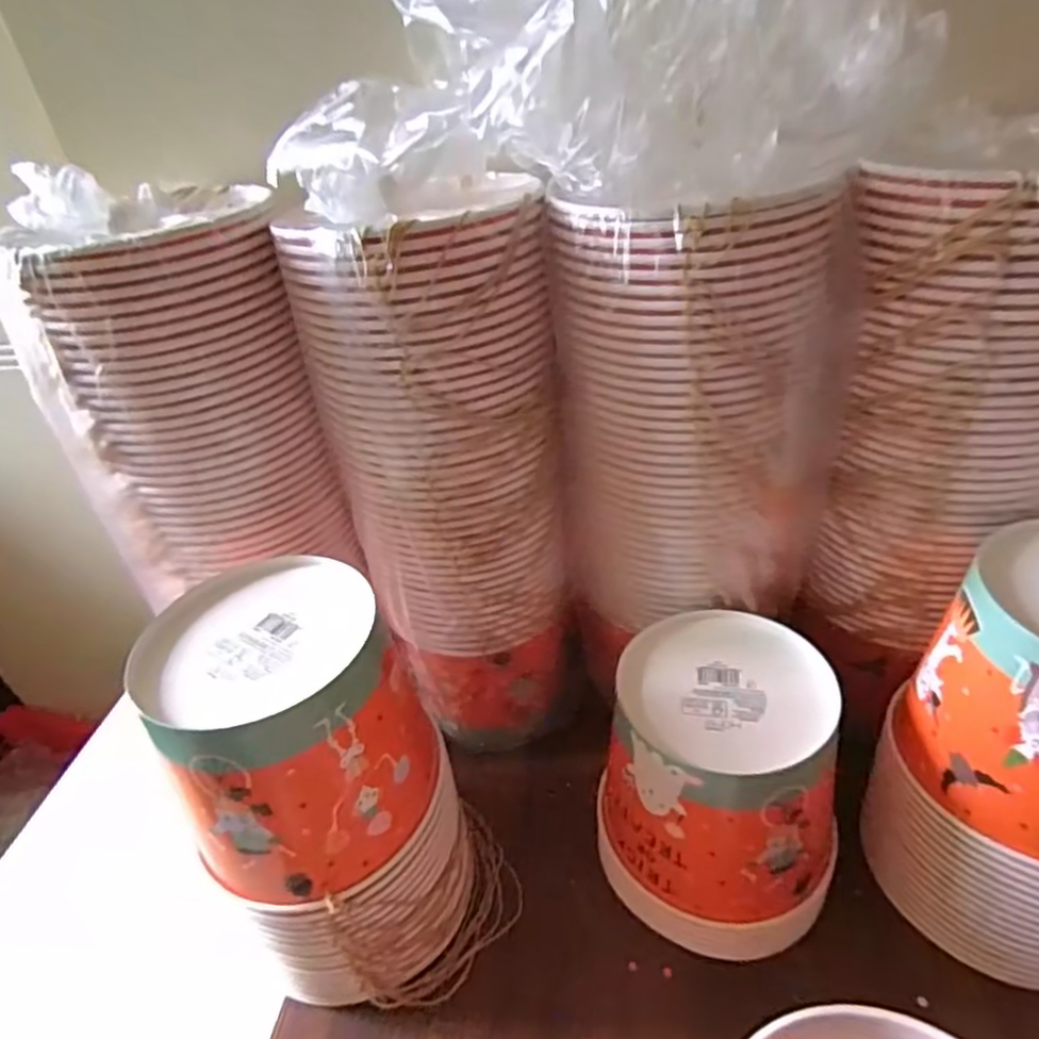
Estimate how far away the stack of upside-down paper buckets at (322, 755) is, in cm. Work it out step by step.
Edge pixels: (213, 577), (428, 1006)
Real size ~ 30.7 cm
Apparent size = sqrt((428 - 213)**2 + (1006 - 577)**2) = 480 px
Focal length ~ 690 px
Distance = focal length * real size / apparent size = 690 * 30.7 / 480 = 44.1 cm
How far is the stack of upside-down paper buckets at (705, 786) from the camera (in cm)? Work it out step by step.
Edge pixels: (718, 610), (718, 960)
Real size ~ 23.4 cm
Apparent size = 960 - 610 = 350 px
Distance = focal length * real size / apparent size = 690 * 23.4 / 350 = 46.1 cm
